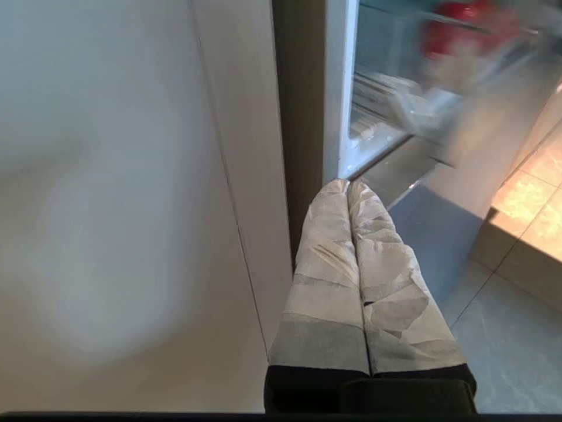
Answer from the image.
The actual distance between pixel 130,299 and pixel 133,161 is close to 11.7 cm.
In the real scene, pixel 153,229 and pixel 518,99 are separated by 61.9 cm, point to point.
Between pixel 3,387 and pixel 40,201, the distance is 13.6 cm.
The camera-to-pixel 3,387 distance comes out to 26.1 cm.
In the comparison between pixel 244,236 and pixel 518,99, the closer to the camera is pixel 244,236.
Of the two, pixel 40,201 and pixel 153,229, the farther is pixel 153,229.
